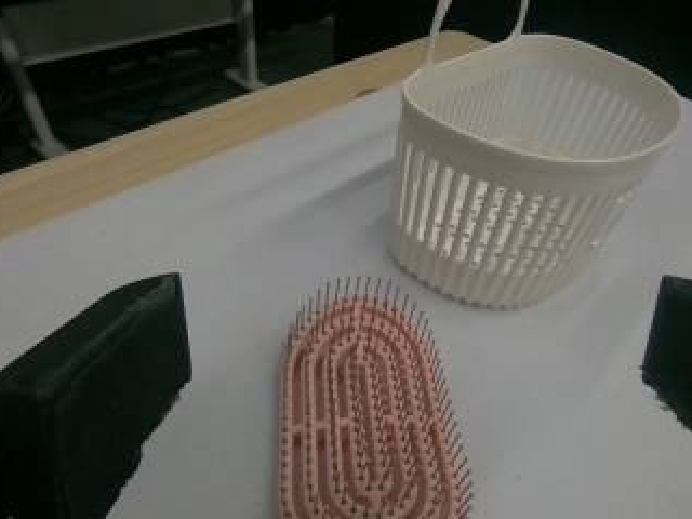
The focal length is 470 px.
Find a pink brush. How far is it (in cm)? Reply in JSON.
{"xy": [373, 463], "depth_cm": 18.3}
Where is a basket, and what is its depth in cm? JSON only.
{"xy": [541, 120], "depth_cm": 31.3}
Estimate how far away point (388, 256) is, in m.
0.284
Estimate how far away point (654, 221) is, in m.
0.338
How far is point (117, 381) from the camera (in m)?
0.066
